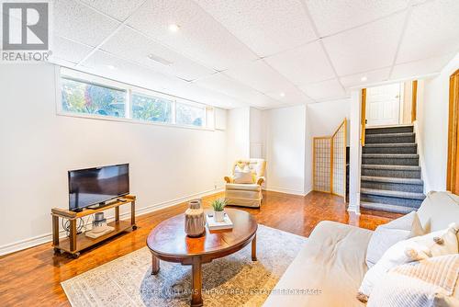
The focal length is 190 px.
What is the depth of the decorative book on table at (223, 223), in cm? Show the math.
Edge pixels: (206, 222), (232, 221)
True size: about 25.8 cm
Size in pixels = sqrt((232 - 206)^2 + (222 - 221)^2) = 26 px
Depth = focal length * true size / size in pixels = 190 * 25.8 / 26 = 188.5 cm
